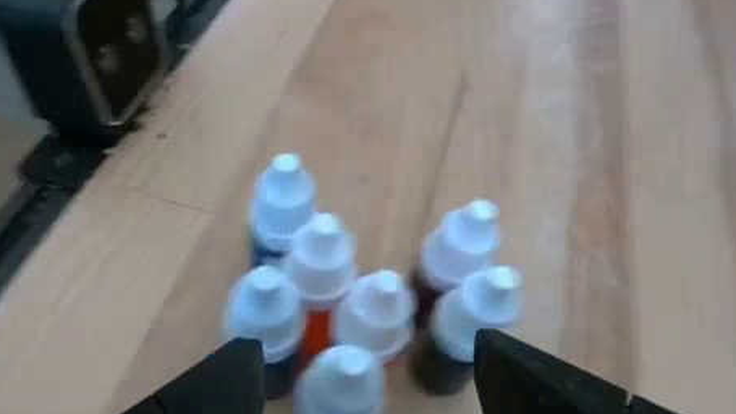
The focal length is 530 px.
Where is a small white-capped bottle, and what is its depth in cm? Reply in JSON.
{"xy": [283, 185], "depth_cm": 13.0}
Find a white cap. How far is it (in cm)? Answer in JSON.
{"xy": [374, 312], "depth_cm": 11.1}
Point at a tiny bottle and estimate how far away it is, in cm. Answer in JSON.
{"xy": [482, 306], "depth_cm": 11.5}
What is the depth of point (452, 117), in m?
0.211
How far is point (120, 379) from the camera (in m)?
0.141
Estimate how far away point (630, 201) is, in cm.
19.6
